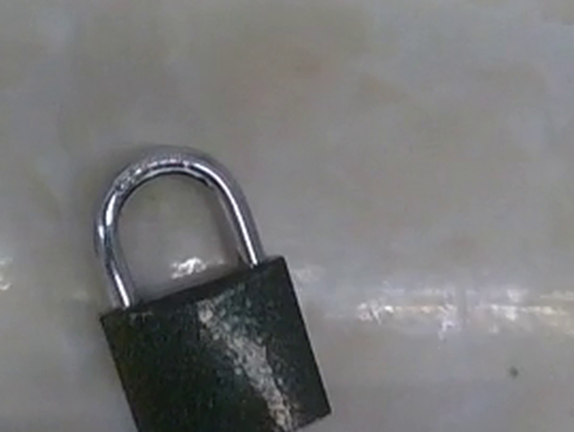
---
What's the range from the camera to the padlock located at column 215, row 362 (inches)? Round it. 5 inches
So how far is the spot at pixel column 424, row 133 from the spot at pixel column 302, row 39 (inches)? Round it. 1 inch
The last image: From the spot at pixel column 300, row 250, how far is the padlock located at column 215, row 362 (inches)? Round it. 1 inch
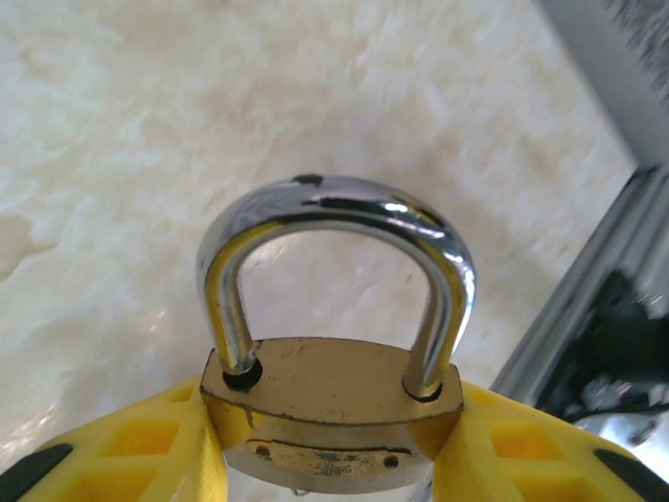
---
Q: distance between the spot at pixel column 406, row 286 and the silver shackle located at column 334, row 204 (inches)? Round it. 10 inches
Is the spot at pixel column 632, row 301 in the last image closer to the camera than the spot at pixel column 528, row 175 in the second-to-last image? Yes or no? no
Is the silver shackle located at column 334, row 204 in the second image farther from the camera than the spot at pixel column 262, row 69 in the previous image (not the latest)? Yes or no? no
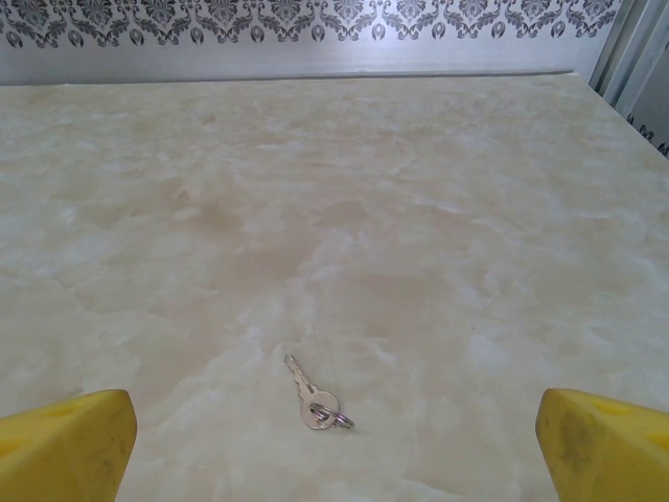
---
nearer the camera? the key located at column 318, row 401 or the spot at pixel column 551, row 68 the key located at column 318, row 401
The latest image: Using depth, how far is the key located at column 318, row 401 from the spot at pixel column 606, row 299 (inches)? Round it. 6 inches
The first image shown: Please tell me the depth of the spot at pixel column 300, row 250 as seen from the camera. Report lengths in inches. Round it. 6 inches
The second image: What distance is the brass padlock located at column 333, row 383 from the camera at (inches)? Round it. 3 inches
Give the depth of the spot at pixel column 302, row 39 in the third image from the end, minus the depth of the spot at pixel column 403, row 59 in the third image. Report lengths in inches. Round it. -11 inches
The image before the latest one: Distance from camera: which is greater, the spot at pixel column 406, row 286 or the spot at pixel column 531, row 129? the spot at pixel column 531, row 129
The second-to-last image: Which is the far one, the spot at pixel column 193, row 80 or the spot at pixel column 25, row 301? the spot at pixel column 193, row 80
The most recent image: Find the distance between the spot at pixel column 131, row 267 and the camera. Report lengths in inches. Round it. 9 inches
